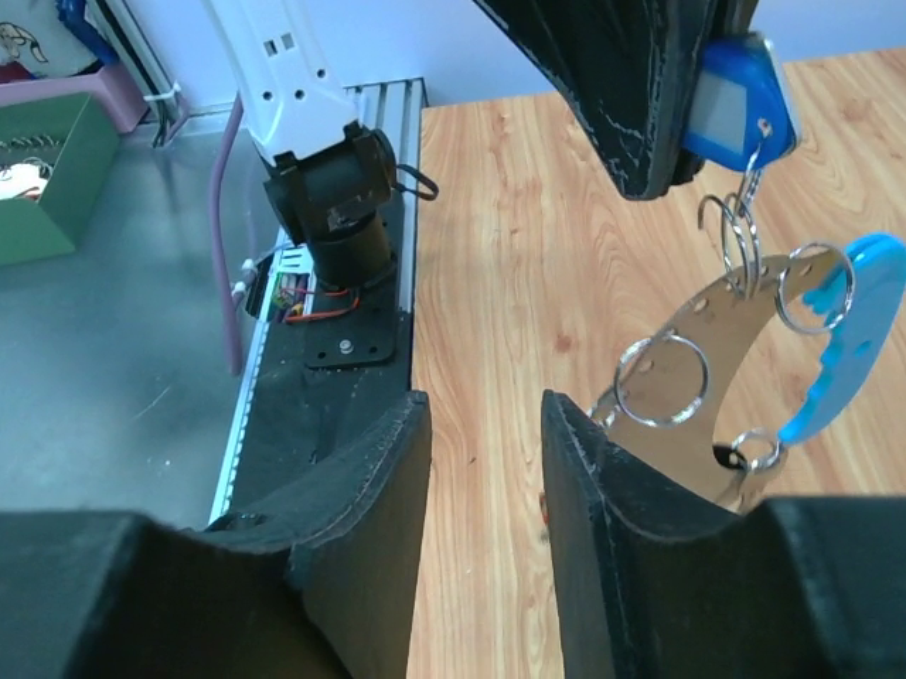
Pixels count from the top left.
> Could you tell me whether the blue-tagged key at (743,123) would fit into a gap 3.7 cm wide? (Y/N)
Y
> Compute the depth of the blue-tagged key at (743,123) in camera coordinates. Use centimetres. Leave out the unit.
10.8
